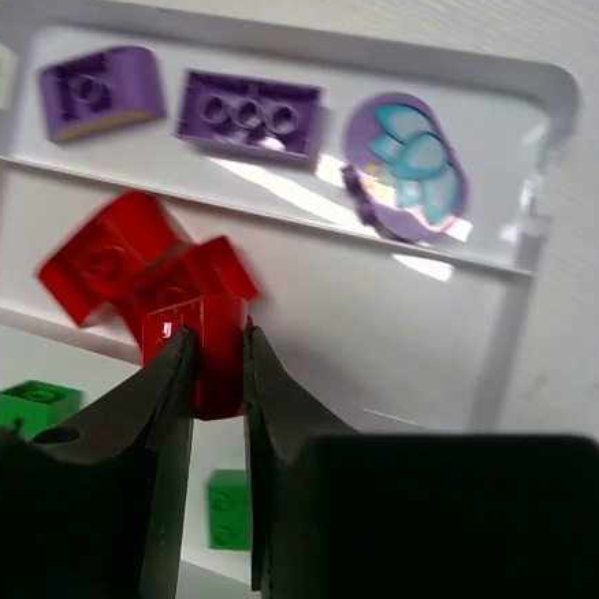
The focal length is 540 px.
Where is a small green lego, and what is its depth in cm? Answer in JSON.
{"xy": [226, 488], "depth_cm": 24.8}
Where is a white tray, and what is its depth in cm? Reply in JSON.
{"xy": [400, 333], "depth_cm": 24.9}
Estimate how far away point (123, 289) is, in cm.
23.1
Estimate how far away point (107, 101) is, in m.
0.259
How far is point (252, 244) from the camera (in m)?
0.262
